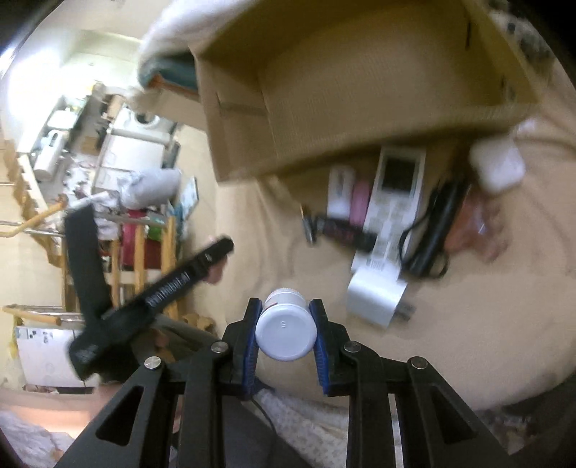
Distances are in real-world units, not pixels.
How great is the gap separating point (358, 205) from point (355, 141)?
0.075 meters

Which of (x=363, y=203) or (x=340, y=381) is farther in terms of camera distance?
(x=363, y=203)

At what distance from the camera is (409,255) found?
0.155m

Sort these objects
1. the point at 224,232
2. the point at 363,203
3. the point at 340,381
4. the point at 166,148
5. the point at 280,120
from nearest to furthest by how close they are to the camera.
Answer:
1. the point at 340,381
2. the point at 363,203
3. the point at 280,120
4. the point at 224,232
5. the point at 166,148

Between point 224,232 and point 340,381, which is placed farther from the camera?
point 224,232

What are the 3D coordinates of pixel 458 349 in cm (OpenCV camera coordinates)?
(13.8, 8.0, 12.5)

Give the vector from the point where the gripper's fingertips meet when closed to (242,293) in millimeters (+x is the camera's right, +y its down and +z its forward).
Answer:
(-62, 24, 170)

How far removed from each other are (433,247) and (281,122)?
0.745ft

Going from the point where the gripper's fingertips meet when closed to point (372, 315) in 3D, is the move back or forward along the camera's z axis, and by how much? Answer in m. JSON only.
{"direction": "forward", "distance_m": 0.027}

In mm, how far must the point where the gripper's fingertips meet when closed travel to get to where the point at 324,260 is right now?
100

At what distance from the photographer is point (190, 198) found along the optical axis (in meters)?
1.516

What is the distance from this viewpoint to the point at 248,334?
0.088m

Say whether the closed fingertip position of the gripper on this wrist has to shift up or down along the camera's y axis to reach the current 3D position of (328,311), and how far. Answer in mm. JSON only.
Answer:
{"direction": "down", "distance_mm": 24}

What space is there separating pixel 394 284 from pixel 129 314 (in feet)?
0.595

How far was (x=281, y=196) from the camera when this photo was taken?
262mm

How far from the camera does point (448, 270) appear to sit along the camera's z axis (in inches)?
5.52

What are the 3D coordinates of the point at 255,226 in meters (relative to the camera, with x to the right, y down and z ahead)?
(-0.041, -0.031, 0.290)

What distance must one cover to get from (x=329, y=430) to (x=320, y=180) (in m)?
0.313

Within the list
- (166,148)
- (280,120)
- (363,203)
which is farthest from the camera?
(166,148)

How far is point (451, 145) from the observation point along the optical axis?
13.5cm

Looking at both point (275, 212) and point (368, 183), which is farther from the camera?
point (275, 212)

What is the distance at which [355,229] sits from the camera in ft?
0.590

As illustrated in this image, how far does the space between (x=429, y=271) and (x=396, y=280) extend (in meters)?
0.029

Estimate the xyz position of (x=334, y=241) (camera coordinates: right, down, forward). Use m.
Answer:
(0.047, -0.008, 0.212)

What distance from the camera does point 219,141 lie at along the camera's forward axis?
0.204 meters

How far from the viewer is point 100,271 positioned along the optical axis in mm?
105

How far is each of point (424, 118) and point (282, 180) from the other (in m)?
0.194
